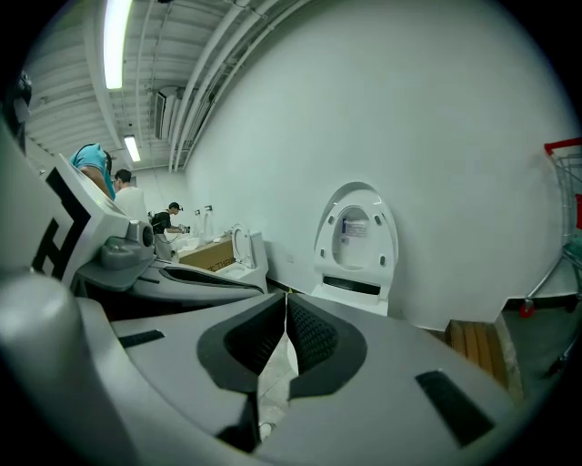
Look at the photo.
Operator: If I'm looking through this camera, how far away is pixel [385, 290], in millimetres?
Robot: Roughly 542 millimetres.
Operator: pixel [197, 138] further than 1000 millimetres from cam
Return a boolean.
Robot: true
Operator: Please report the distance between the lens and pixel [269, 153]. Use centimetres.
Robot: Roughly 112.8 centimetres.
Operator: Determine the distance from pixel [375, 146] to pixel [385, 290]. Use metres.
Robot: That's roughly 0.717 metres.
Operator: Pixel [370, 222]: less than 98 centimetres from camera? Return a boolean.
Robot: true
